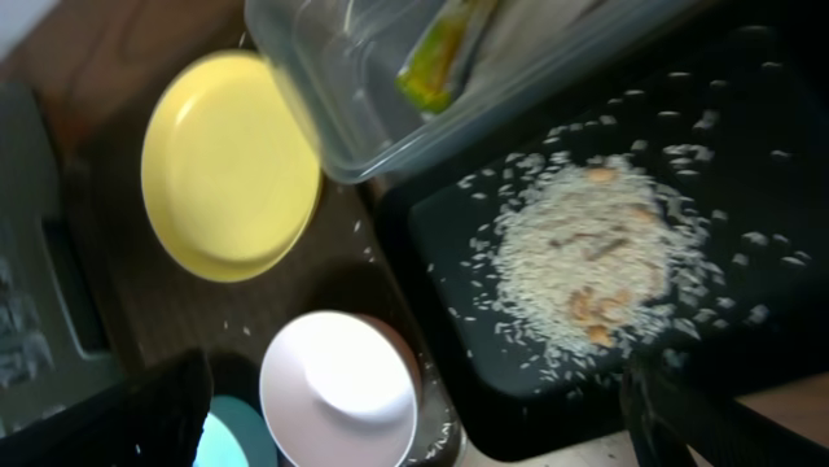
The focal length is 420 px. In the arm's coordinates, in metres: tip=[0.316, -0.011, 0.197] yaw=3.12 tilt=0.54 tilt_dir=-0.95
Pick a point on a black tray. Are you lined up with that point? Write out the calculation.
Black tray: at (527, 415)
Spot straight below the gripper: (513, 283)
Error right in the image ≈ 0.010 m
Error up in the image ≈ -0.090 m
Image right, in the arm's axes = (cos(yaw), sin(yaw)) = (cos(3.12), sin(3.12)) = (-1.000, 0.022)
Image up, in the arm's axes = (-sin(yaw), cos(yaw)) = (-0.022, -1.000)
Move = error right * image right + error up * image up = 0.010 * (-1.000, 0.022) + (-0.090) * (-0.022, -1.000) = (-0.008, 0.090) m
Goal = tip + move = (0.316, -0.011) + (-0.008, 0.090) = (0.308, 0.079) m
Length of the move = sqrt((-0.008)^2 + 0.090^2) = 0.090 m
Lined up (within 0.02 m)? 0.090 >= 0.02, so no
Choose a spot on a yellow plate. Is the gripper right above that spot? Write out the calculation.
Yellow plate: at (231, 175)
Spot straight below the gripper: (513, 283)
Error right in the image ≈ -0.240 m
Error up in the image ≈ 0.082 m
Image right, in the arm's axes = (cos(yaw), sin(yaw)) = (cos(3.12), sin(3.12)) = (-1.000, 0.022)
Image up, in the arm's axes = (-sin(yaw), cos(yaw)) = (-0.022, -1.000)
Move = error right * image right + error up * image up = -0.240 * (-1.000, 0.022) + 0.082 * (-0.022, -1.000) = (0.238, -0.087) m
Goal = tip + move = (0.316, -0.011) + (0.238, -0.087) = (0.554, -0.098) m
Length of the move = sqrt(0.238^2 + (-0.087)^2) = 0.253 m
Lined up (within 0.02 m)? 0.253 >= 0.02, so no
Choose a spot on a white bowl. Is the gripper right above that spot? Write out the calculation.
White bowl: at (338, 378)
Spot straight below the gripper: (513, 283)
Error right in the image ≈ -0.135 m
Error up in the image ≈ -0.082 m
Image right, in the arm's axes = (cos(yaw), sin(yaw)) = (cos(3.12), sin(3.12)) = (-1.000, 0.022)
Image up, in the arm's axes = (-sin(yaw), cos(yaw)) = (-0.022, -1.000)
Move = error right * image right + error up * image up = -0.135 * (-1.000, 0.022) + (-0.082) * (-0.022, -1.000) = (0.137, 0.079) m
Goal = tip + move = (0.316, -0.011) + (0.137, 0.079) = (0.453, 0.068) m
Length of the move = sqrt(0.137^2 + 0.079^2) = 0.158 m
Lined up (within 0.02 m)? 0.158 >= 0.02, so no
